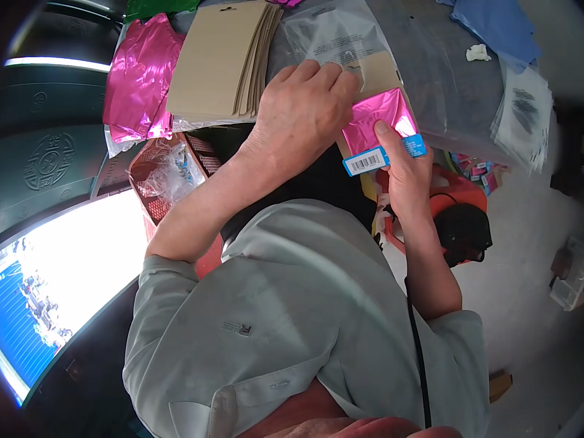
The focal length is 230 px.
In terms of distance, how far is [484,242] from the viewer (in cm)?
58.9

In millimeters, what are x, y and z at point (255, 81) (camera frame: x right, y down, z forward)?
(-52, -182, 256)

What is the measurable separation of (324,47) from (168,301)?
0.38m

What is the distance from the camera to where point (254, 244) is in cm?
39.1

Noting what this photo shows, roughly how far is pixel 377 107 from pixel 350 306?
249mm

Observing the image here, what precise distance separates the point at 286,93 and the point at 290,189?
0.32 m

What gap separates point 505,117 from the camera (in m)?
0.21

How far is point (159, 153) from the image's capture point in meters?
0.93

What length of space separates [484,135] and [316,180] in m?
0.36

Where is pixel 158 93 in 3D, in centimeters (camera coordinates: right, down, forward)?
(-22.9, -20.9, 28.3)

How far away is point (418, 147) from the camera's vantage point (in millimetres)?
242

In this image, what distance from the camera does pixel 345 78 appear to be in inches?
7.43

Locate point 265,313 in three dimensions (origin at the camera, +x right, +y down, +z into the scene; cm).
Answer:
(-3.2, 10.8, 24.2)

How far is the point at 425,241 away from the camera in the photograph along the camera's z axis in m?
0.28

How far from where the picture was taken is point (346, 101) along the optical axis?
0.19 m

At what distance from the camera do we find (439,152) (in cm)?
98.3
